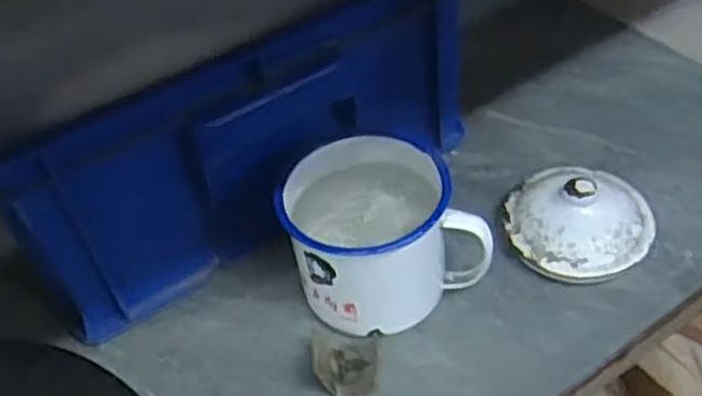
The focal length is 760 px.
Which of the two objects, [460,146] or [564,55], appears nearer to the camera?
[460,146]

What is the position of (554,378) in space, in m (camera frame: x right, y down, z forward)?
(0.128, 0.113, 0.476)

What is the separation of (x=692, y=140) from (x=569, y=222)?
0.546ft

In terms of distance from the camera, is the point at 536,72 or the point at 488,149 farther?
the point at 536,72

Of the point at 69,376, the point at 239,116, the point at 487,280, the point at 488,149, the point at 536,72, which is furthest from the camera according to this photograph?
the point at 536,72

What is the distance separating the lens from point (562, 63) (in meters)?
0.701

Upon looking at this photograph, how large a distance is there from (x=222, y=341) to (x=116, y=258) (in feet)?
0.298

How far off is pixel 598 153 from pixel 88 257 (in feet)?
1.292

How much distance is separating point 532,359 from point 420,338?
73 millimetres

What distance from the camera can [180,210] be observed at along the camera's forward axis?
0.495 metres

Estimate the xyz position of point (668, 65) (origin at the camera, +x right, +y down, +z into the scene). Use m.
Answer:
(0.287, -0.119, 0.685)

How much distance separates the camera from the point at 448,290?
20.53 inches

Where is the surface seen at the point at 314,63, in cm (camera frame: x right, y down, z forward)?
(-2.4, -8.7, 49.5)

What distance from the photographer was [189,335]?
1.721 feet

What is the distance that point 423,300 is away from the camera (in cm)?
50.5

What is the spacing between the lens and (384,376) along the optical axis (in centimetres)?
48.5

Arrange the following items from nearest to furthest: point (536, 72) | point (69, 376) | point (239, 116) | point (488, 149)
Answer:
point (69, 376)
point (239, 116)
point (488, 149)
point (536, 72)

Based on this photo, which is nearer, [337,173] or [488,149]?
[337,173]

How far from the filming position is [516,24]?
74.0 cm

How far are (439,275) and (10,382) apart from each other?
0.919 feet

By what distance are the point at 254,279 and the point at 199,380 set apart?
0.092 metres

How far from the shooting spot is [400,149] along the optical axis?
503 mm

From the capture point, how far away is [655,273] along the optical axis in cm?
52.1
